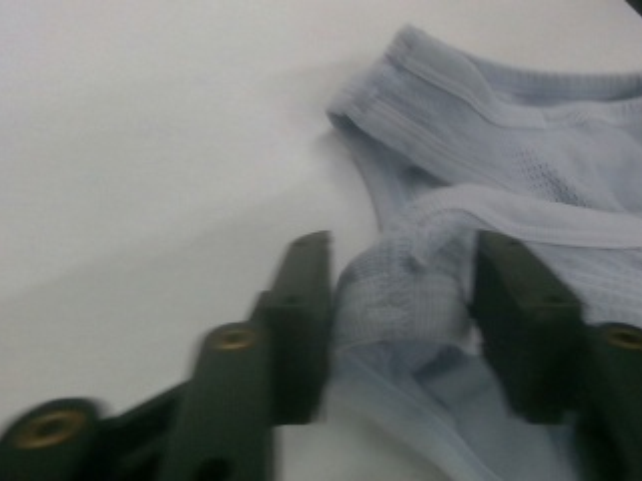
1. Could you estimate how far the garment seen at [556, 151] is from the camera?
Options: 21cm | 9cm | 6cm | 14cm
21cm
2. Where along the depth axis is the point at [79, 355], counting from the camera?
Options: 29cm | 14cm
14cm
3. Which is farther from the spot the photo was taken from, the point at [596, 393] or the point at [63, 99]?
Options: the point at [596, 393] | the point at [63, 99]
the point at [63, 99]
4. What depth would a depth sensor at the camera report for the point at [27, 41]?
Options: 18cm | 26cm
18cm
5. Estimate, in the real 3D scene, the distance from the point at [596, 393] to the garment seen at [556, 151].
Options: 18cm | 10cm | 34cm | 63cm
18cm
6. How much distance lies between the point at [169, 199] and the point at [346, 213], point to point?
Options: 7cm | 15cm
7cm
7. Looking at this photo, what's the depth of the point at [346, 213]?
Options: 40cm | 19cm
19cm
